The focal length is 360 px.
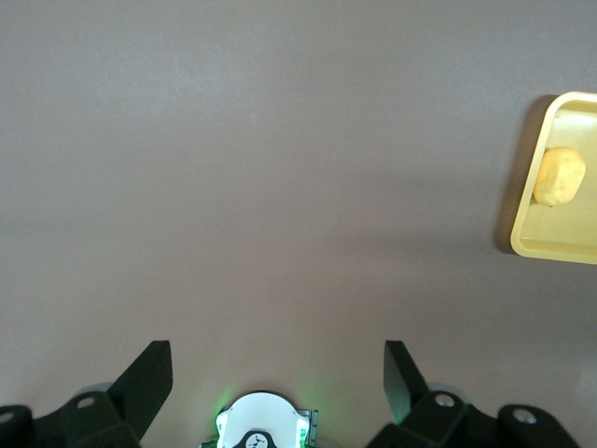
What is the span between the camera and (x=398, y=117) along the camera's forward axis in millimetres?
571

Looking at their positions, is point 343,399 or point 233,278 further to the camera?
point 343,399

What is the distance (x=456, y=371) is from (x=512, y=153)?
1.353 ft

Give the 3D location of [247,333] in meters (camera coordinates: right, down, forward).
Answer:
(-0.102, 0.202, 0.689)

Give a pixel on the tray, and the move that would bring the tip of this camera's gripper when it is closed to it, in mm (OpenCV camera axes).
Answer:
(553, 239), offset (445, -43, 453)

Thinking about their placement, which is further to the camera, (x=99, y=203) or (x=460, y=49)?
(x=99, y=203)

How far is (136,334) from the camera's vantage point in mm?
701

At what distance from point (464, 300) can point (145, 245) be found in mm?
584

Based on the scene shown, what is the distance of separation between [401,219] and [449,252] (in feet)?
0.342

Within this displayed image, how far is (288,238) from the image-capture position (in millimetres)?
634

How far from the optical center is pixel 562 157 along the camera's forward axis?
0.557m

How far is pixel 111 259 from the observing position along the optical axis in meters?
0.661

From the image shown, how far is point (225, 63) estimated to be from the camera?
56.1 cm

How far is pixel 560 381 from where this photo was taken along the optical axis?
0.685 m

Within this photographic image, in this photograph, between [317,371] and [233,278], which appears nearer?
[233,278]

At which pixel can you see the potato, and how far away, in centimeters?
[560,175], 55.7 centimeters

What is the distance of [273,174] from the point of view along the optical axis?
23.81 inches

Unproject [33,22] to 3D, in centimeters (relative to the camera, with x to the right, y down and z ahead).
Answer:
(-41.6, -31.8, 55.8)

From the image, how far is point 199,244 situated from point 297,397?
365 mm
